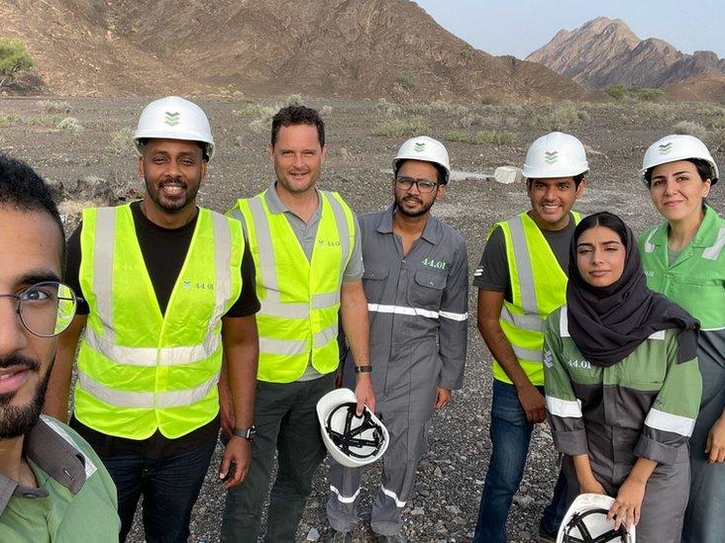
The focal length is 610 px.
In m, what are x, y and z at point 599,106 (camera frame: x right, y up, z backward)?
(15.52, 10.87, -41.05)

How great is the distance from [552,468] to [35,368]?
149 inches

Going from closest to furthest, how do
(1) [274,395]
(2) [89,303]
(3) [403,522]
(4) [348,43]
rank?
(2) [89,303]
(1) [274,395]
(3) [403,522]
(4) [348,43]

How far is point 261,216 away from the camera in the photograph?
2984mm

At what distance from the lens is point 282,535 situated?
3130 millimetres

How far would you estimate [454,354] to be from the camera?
134 inches

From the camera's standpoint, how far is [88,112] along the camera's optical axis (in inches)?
1054

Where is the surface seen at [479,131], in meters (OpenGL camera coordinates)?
(4.45, 5.36, -23.52)

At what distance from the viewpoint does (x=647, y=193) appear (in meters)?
13.6

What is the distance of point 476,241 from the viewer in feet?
30.3

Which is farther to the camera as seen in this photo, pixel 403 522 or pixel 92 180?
pixel 92 180

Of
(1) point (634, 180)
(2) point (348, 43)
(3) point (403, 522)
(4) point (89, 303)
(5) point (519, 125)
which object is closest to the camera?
(4) point (89, 303)

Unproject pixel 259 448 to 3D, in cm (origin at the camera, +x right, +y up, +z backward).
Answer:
(-51, -87, -297)

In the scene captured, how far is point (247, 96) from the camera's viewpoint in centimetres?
4958

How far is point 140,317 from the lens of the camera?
90.3 inches

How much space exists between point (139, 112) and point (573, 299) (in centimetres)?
2718

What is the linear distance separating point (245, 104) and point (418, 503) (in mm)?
35019

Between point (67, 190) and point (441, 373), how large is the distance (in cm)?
876

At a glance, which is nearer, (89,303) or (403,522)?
(89,303)

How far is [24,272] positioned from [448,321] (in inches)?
99.4

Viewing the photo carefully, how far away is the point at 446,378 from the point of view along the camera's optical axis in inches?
135

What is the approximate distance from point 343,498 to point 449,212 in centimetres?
837
